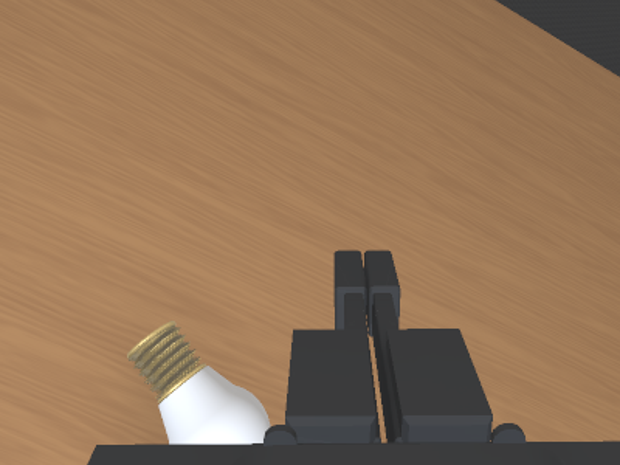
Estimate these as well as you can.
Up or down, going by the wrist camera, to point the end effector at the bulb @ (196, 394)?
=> down
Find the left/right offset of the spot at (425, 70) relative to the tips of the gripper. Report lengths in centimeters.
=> right 8.0
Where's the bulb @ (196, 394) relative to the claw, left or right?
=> left
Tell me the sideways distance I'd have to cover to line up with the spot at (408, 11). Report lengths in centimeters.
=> right 7.1
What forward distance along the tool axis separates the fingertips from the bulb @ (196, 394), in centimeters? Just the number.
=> 5.6
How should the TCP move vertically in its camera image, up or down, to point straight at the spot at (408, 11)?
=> up
